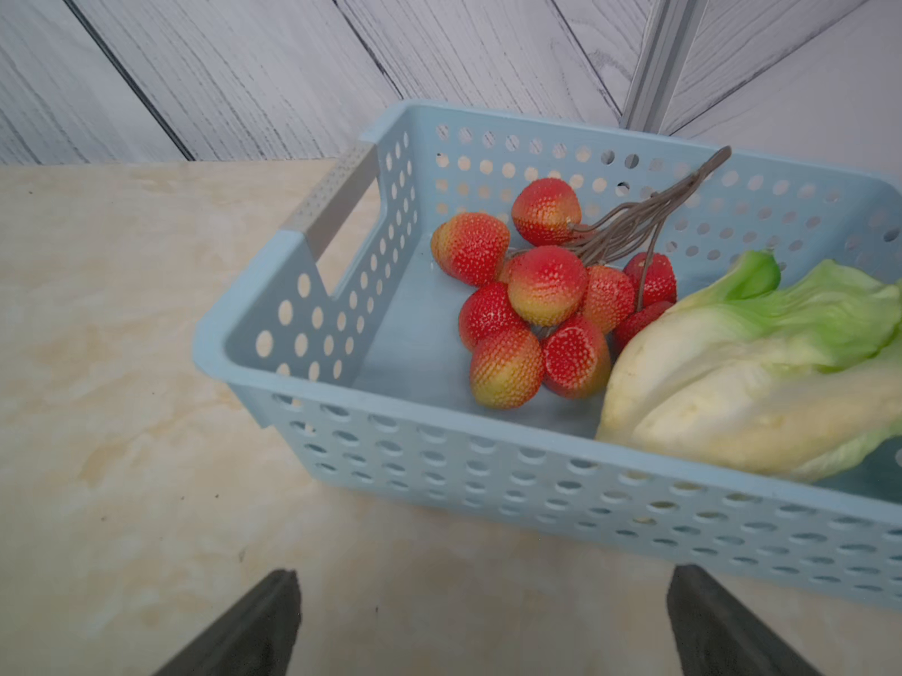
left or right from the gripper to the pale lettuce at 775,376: right
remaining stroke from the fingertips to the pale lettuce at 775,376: 6 centimeters
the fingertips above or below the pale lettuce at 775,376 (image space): below
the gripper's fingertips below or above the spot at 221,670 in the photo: above
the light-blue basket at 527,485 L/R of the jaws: right
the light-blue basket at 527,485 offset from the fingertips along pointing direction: 3 centimeters
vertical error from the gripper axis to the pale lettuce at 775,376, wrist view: up by 2 centimeters
